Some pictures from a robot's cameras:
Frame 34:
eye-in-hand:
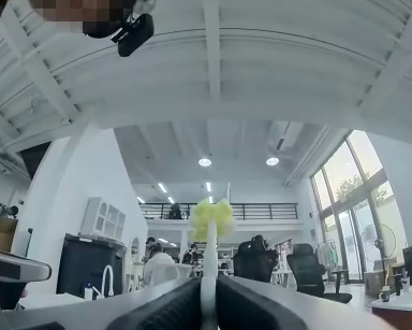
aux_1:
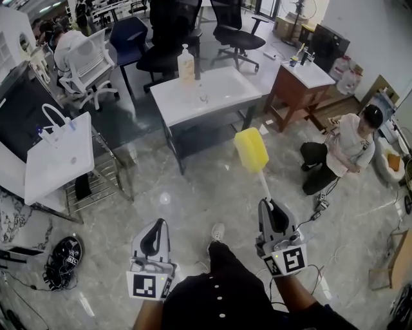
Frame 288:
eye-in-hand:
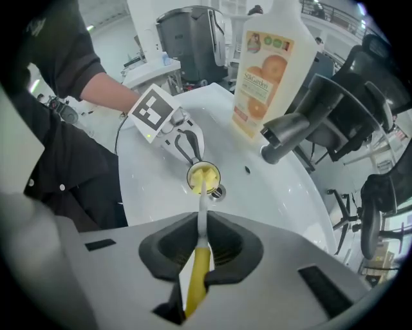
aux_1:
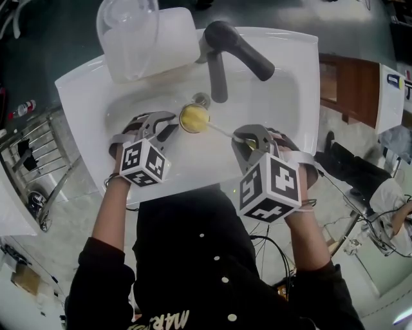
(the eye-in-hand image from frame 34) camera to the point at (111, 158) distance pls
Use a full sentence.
Measured from the camera, the point at (111, 158) is 11.1 feet away.
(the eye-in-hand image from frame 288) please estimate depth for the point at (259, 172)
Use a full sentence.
The distance from the camera to the point at (259, 172) comes out to 0.6 feet.
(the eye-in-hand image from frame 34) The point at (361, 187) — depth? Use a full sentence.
The range from the camera to the point at (361, 187) is 10.8 feet.
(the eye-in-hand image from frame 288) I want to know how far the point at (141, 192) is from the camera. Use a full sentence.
The z-distance from the camera to the point at (141, 192) is 0.6 feet.
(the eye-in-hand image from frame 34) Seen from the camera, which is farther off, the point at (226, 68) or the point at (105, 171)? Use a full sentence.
In terms of distance to the camera, between the point at (226, 68) and the point at (105, 171) the larger belongs to the point at (105, 171).
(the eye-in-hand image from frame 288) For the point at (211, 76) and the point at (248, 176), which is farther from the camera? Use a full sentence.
As for the point at (211, 76) and the point at (248, 176), the farther away is the point at (211, 76).
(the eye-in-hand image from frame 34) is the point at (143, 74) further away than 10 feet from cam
no
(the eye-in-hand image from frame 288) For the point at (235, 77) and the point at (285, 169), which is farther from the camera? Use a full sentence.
Measured from the camera, the farther of the point at (235, 77) and the point at (285, 169) is the point at (235, 77).
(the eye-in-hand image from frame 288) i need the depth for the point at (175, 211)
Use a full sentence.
The point at (175, 211) sits 0.6 feet from the camera.
